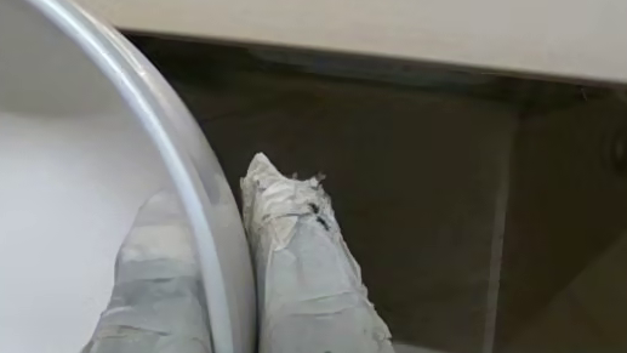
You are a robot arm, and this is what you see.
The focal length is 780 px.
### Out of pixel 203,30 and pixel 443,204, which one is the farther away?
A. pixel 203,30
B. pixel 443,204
B. pixel 443,204

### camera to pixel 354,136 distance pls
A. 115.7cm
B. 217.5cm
A. 115.7cm

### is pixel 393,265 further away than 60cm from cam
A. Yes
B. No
A. Yes

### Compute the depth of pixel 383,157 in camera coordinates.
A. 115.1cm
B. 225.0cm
A. 115.1cm

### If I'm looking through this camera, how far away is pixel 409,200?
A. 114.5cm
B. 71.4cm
A. 114.5cm

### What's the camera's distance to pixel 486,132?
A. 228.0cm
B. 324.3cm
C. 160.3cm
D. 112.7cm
D. 112.7cm

